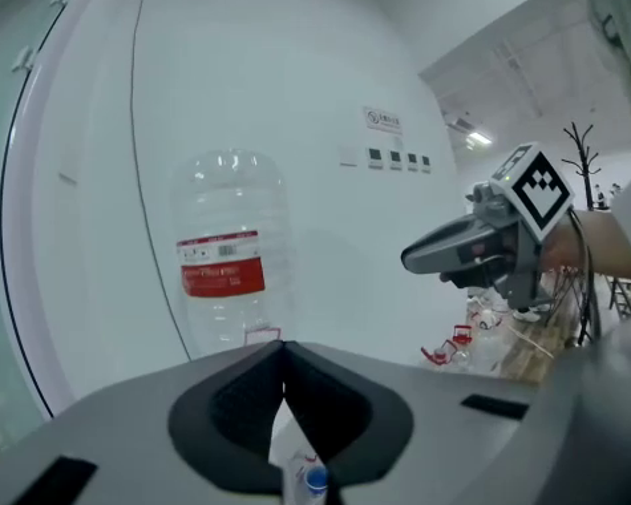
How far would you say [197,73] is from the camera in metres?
0.486

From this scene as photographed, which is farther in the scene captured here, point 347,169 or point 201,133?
point 347,169

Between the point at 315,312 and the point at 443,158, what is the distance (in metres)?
1.187

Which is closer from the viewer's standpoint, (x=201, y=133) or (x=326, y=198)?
(x=201, y=133)

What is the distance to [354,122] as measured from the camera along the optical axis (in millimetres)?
797

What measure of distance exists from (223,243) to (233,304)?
0.102 meters

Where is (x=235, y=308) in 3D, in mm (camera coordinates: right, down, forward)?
(-128, 94, 303)

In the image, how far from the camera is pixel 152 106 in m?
0.427

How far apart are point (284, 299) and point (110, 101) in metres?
0.855

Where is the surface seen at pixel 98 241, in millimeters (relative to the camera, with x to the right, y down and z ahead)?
(-630, -28, 380)

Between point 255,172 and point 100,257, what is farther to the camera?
point 100,257

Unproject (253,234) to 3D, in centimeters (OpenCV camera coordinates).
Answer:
(-9.7, -2.8, 30.2)

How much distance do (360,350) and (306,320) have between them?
32.1 centimetres

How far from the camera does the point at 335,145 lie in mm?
754

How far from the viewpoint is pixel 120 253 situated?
0.417 m

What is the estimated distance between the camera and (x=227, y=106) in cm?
55.1

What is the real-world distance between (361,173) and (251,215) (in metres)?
0.654

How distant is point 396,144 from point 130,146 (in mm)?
1116

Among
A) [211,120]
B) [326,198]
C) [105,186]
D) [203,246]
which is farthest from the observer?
[326,198]

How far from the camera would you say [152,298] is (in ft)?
1.535

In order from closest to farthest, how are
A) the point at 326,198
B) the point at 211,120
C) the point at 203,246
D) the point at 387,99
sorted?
the point at 203,246 → the point at 211,120 → the point at 326,198 → the point at 387,99

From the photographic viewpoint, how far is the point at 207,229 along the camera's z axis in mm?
280

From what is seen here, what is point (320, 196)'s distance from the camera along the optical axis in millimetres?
729
